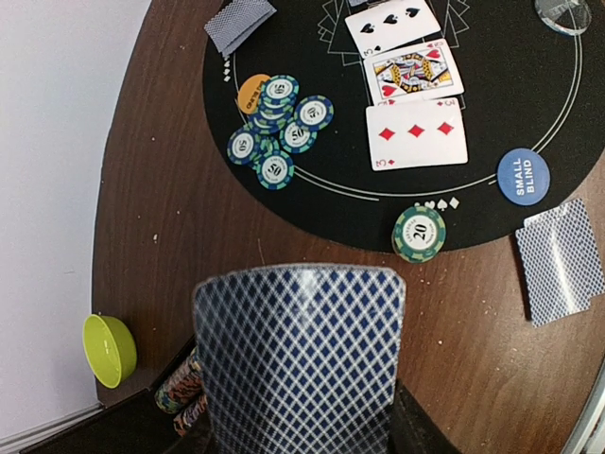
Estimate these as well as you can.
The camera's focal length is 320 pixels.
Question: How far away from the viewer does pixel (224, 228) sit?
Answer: 34 cm

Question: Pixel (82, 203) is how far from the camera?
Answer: 44 cm

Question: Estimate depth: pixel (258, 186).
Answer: 32 cm

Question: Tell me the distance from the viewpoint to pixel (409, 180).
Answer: 26 cm

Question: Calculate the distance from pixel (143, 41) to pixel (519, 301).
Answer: 64 cm

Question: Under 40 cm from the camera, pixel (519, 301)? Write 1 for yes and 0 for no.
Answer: 1

